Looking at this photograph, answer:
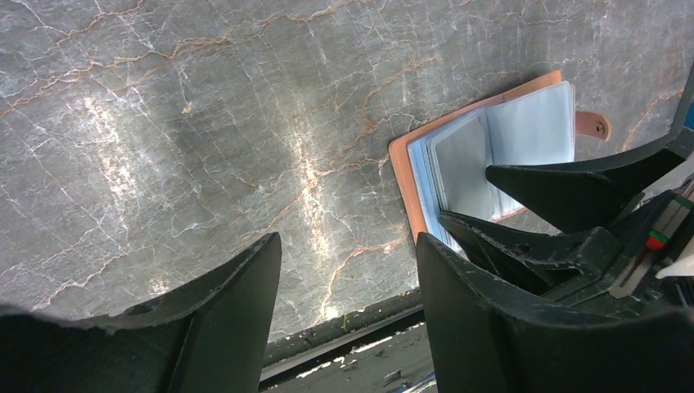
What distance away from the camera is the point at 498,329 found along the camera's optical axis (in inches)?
2.65

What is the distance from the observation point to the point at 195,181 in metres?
0.195

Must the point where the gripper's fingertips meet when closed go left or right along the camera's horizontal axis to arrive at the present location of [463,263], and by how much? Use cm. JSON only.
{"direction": "right", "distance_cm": 3.6}

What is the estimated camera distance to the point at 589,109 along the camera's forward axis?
31.8 cm

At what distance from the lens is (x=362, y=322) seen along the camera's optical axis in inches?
10.91

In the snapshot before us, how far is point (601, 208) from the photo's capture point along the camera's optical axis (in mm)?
213

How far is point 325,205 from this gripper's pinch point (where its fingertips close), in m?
0.086

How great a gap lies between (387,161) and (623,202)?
0.460 feet

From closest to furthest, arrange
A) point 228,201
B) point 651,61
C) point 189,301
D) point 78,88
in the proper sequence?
point 189,301 < point 78,88 < point 228,201 < point 651,61

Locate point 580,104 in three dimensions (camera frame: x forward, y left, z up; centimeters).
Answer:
(31.2, -20.2, 8.3)

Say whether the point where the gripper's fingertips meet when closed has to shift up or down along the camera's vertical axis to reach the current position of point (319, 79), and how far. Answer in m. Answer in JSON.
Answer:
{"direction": "up", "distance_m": 0.088}

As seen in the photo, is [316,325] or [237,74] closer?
[237,74]

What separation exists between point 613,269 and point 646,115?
309mm

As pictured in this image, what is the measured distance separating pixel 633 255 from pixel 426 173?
128mm

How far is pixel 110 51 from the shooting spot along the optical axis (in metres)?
0.164

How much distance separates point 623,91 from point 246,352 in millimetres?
395

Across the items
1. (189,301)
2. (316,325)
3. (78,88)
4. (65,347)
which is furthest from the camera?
(316,325)

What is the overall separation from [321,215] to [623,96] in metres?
0.315

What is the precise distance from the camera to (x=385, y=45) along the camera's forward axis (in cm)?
22.1

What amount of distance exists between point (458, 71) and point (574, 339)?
0.234m

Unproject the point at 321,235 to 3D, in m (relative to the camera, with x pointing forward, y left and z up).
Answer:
(0.237, 0.021, -0.025)

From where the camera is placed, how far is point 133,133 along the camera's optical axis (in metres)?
0.177

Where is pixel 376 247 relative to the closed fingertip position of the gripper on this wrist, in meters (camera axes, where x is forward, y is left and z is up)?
(0.109, -0.020, -0.018)

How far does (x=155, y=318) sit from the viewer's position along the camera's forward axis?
0.214 feet

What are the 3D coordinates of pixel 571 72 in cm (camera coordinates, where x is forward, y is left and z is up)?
(29.5, -18.4, 10.6)

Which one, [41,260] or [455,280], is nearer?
[455,280]

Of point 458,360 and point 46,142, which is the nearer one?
point 458,360
